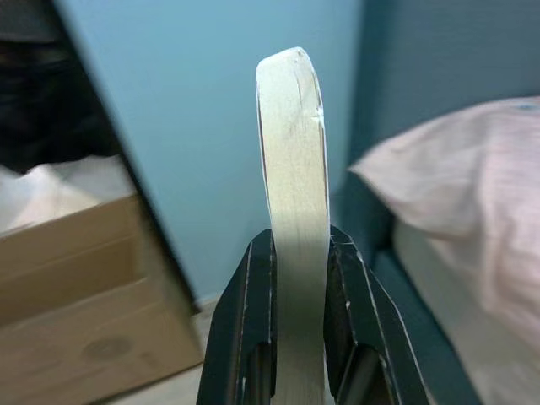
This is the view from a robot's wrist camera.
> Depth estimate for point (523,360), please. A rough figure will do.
45 cm.
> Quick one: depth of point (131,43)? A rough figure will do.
45 cm.
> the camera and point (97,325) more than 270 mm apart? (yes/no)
Yes.
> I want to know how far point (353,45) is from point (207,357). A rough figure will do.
56 cm.
